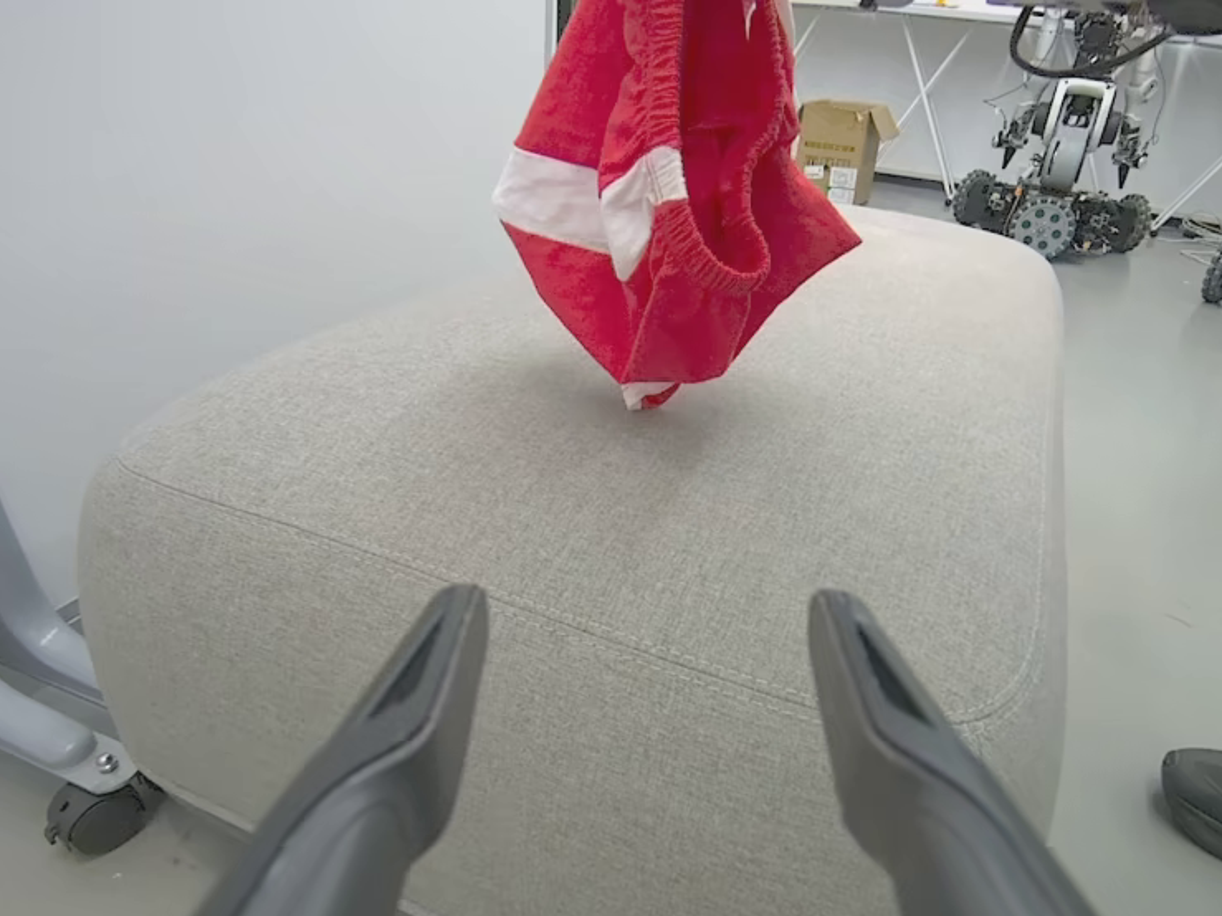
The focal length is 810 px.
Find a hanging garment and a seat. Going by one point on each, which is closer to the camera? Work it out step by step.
Hanging garment: at (673, 182), depth ~ 31.9 cm
Seat: at (639, 548), depth ~ 37.0 cm
Comparison: 31.9 < 37.0
Answer: hanging garment
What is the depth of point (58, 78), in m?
0.590
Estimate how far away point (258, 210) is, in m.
0.802
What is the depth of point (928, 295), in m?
0.710
